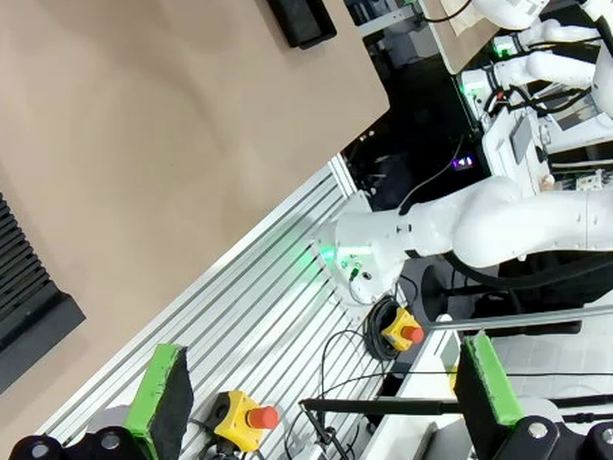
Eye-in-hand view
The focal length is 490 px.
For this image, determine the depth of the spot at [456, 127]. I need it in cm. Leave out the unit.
201.0
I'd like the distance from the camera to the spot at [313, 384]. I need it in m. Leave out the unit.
0.971
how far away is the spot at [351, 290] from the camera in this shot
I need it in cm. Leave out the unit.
105.9
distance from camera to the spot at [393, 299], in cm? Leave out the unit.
119.9
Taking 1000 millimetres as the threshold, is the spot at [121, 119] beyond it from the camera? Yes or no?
no
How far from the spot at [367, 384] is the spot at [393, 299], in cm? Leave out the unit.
22.3
